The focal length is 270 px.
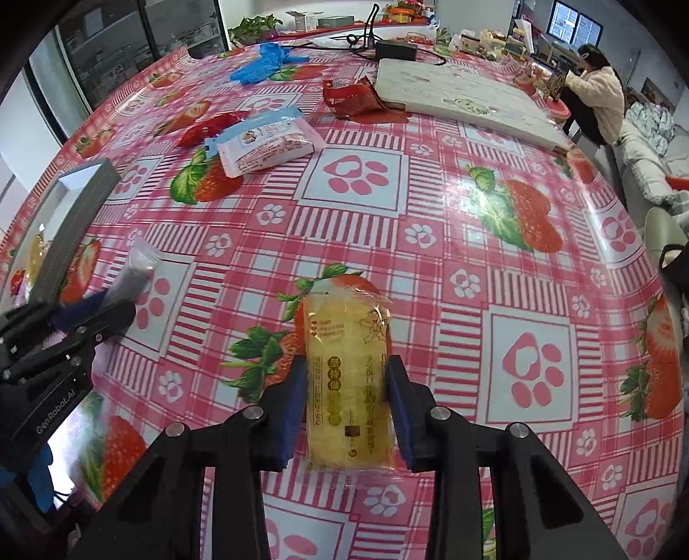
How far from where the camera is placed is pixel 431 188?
0.565 feet

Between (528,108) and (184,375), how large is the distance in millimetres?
471

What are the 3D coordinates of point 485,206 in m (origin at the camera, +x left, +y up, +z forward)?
(-0.100, 0.064, 0.167)

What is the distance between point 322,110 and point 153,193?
18.5cm

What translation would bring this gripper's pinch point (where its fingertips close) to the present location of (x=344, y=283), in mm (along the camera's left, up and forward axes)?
(3, 42, 15)

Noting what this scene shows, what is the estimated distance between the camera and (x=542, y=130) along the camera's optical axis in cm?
20.9

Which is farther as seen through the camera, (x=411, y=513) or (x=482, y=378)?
(x=482, y=378)

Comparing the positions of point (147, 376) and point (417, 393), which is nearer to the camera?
point (417, 393)

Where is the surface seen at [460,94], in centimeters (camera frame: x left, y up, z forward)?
(-13.7, 24.3, 23.2)

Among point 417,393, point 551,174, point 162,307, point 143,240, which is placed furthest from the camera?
point 551,174

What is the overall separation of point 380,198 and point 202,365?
0.15m

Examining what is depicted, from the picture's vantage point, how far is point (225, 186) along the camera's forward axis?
0.18 metres

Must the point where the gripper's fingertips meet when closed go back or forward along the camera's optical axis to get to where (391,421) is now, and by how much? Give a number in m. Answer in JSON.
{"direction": "back", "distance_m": 0.026}

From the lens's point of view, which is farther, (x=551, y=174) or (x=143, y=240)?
(x=551, y=174)

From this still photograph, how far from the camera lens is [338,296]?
12.5cm

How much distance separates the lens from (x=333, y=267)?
0.15 m

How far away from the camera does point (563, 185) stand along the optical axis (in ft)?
0.60

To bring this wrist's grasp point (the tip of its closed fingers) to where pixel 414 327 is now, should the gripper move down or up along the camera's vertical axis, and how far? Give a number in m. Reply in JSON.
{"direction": "up", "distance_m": 0.020}

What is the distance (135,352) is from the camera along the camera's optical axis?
12.8cm

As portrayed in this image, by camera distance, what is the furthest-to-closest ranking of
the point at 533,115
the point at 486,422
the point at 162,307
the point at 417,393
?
the point at 533,115 → the point at 162,307 → the point at 486,422 → the point at 417,393

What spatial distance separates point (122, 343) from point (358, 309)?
160 mm

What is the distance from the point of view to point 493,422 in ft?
0.36

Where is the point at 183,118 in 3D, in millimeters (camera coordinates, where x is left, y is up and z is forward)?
(217, 233, 244)

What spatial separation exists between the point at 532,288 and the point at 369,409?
126mm

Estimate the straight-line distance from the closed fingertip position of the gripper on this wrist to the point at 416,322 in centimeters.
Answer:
4.2

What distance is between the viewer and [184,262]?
153 millimetres

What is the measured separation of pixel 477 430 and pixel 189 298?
162 mm
